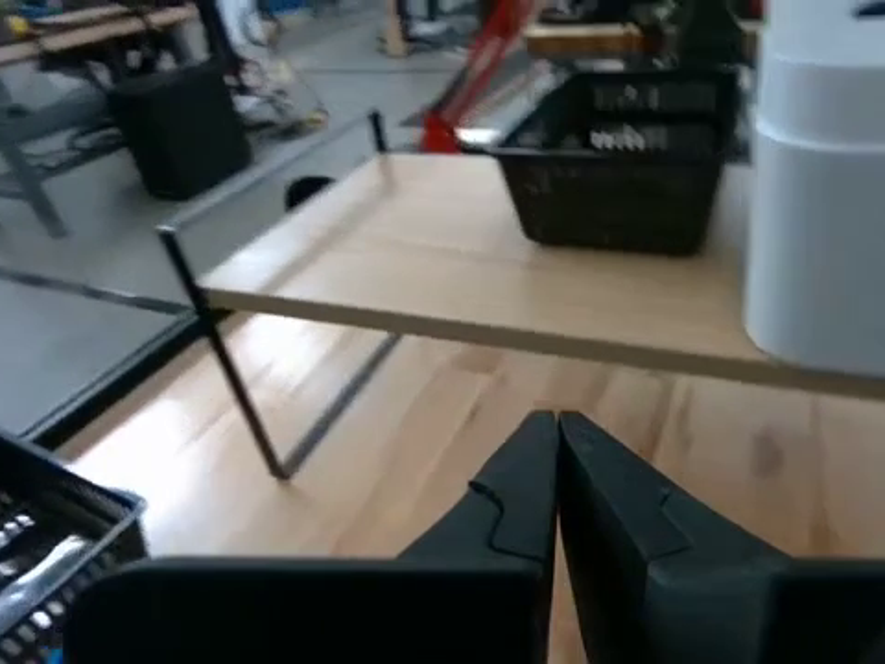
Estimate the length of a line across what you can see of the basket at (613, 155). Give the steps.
Physical size ≈ 10.3 cm
Edges: (498, 161), (723, 161)
Size in pixels = 723 - 498 = 225 px
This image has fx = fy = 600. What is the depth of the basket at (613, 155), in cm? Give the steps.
Depth = focal length * physical size / size in pixels = 600 * 10.3 / 225 = 27.5 cm
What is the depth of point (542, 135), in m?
0.327
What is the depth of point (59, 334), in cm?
217.2
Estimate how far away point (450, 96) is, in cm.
68.2
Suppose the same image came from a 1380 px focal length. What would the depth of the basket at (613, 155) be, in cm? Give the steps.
Depth = focal length * physical size / size in pixels = 1380 * 10.3 / 225 = 63.2 cm
